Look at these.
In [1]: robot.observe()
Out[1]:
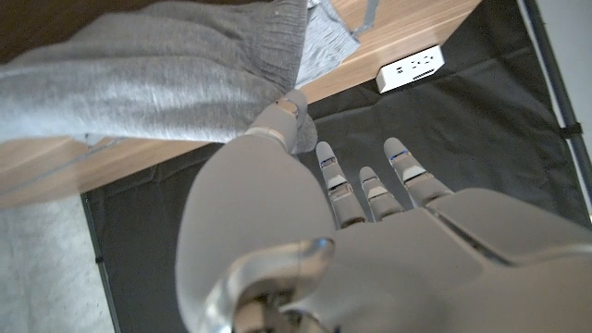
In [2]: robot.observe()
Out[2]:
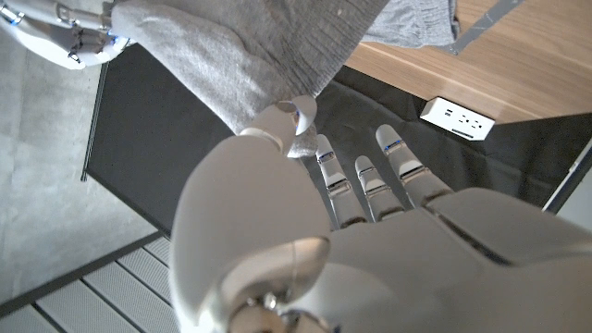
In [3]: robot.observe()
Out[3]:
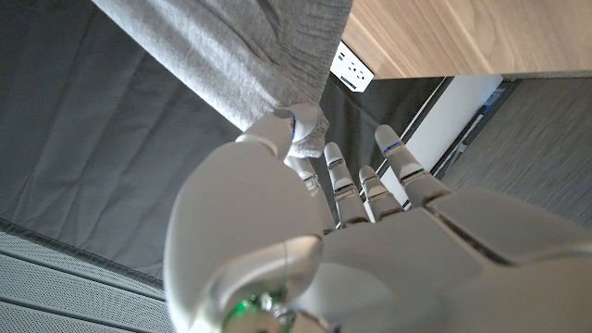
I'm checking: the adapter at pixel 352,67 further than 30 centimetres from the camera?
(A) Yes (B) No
(A) Yes
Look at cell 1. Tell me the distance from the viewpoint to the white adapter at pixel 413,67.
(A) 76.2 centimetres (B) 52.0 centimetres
(B) 52.0 centimetres
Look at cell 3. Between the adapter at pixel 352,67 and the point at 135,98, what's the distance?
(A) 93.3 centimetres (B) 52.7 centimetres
(B) 52.7 centimetres
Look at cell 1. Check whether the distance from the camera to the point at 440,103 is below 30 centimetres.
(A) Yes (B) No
(B) No
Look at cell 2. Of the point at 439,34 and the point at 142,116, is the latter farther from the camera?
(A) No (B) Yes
(B) Yes
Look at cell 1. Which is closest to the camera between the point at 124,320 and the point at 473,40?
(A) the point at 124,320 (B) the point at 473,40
(B) the point at 473,40
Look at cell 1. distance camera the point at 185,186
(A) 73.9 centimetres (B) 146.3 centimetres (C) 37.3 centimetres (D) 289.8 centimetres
(A) 73.9 centimetres
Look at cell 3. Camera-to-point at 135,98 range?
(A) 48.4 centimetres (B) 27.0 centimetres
(A) 48.4 centimetres
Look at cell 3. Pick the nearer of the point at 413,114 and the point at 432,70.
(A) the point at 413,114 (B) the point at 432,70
(B) the point at 432,70
